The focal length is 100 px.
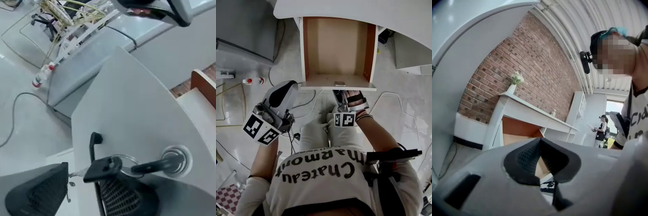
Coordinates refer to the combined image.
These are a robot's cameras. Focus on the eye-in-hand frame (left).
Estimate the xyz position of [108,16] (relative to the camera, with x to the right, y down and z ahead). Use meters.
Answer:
(0.048, -0.781, 0.756)

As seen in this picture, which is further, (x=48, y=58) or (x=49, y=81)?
(x=48, y=58)

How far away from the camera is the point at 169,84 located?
816 millimetres

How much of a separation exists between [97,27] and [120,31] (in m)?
0.372

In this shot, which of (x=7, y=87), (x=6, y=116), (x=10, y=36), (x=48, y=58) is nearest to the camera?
(x=6, y=116)

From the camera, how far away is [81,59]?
693mm

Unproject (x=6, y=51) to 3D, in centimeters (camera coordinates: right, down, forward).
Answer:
(-75.4, -46.2, 50.6)

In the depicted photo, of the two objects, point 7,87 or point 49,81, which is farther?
point 49,81

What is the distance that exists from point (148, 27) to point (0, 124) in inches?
34.85

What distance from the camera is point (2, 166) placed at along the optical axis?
10.30 inches

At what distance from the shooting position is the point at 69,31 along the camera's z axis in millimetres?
1484

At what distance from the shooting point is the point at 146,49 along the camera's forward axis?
540 millimetres

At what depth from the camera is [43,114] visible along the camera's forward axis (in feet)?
2.055

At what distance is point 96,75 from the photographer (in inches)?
23.62

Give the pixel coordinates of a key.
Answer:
[159, 165]

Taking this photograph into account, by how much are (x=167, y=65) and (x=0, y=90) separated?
1.042m

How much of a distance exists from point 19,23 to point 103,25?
1.099m

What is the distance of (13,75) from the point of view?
0.510 meters
